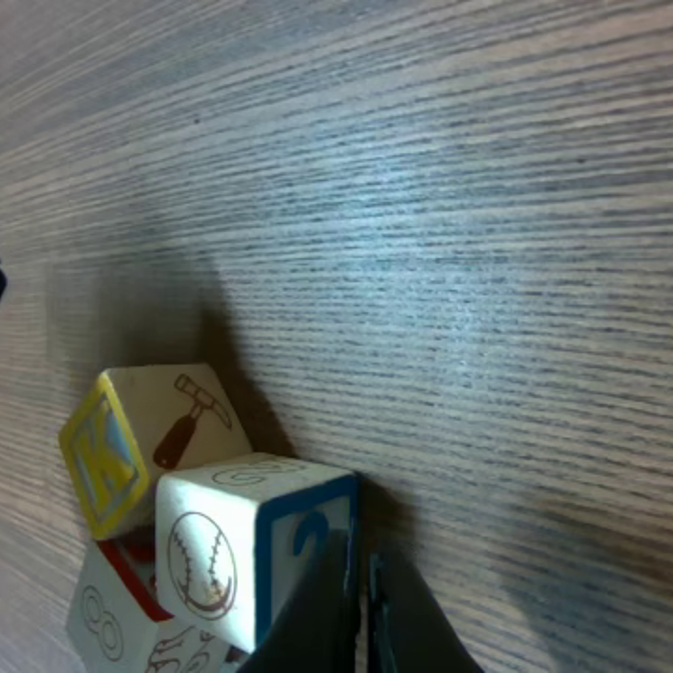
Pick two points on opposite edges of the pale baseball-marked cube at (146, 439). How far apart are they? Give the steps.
Actual size ≈ 4.0 cm
Edge pixels: (68, 468), (230, 409)
Size in pixels = sqrt((230 - 68)^2 + (468 - 409)^2) = 172 px
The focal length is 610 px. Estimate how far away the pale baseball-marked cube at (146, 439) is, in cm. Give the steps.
Depth = focal length * actual size / size in pixels = 610 * 4.0 / 172 = 14.2 cm
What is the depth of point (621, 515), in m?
0.098
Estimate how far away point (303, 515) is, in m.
0.116
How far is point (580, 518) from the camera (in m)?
0.102
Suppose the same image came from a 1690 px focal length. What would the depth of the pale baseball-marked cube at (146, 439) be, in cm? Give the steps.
Depth = focal length * actual size / size in pixels = 1690 * 4.0 / 172 = 39.3 cm
